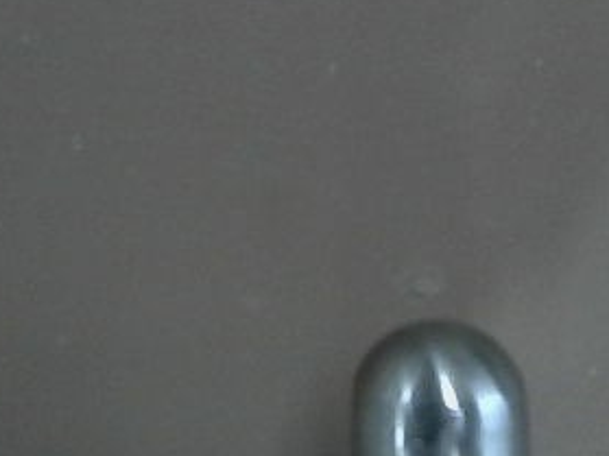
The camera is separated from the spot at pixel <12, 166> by 21.0 cm.
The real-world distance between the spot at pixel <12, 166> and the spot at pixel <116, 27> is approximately 3.6 cm.
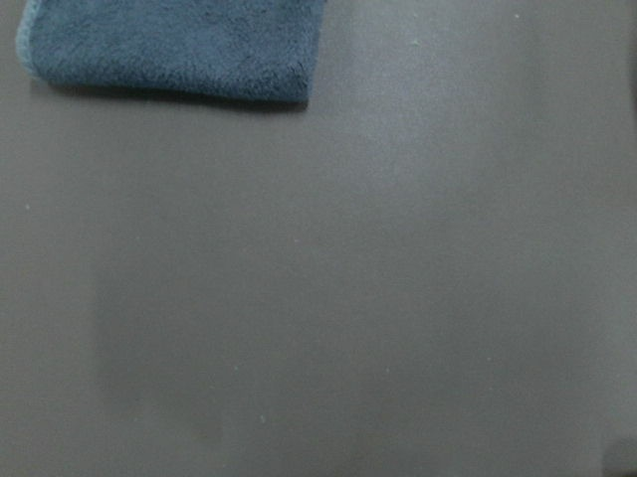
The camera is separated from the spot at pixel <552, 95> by 19.8 cm.
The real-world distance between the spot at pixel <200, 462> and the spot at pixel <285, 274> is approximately 8.0 cm.
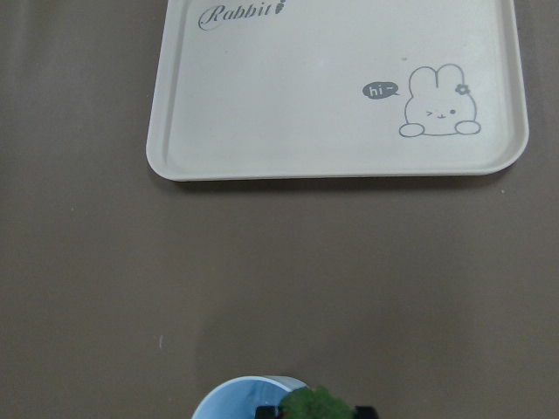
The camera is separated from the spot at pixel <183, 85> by 37.5 cm.
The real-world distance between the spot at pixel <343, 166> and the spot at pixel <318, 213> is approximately 4.2 cm.
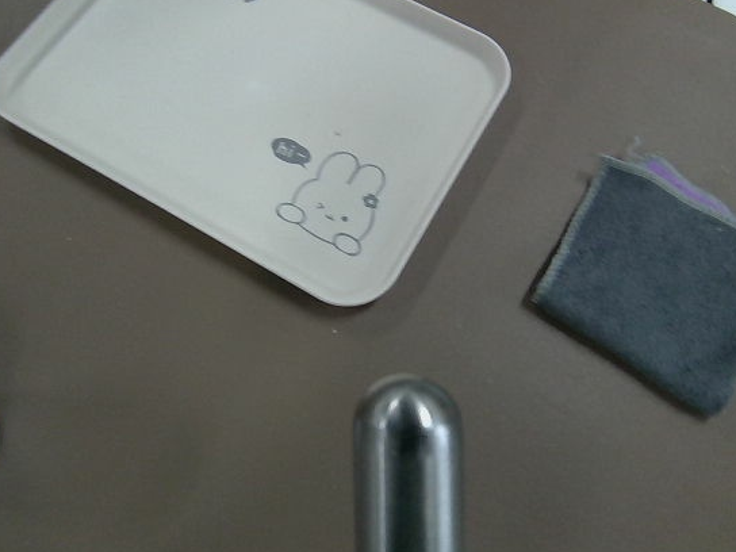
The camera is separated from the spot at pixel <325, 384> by 36.3 cm.
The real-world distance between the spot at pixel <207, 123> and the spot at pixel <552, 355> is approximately 26.7 cm.
